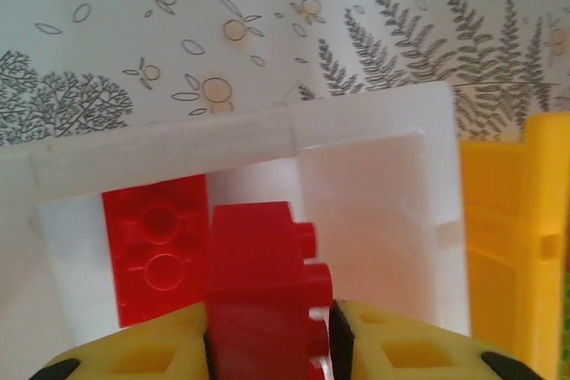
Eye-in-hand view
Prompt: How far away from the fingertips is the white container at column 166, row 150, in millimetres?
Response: 53 millimetres.

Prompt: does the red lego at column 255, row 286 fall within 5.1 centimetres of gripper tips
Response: Yes.

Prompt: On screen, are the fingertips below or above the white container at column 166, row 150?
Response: Below.

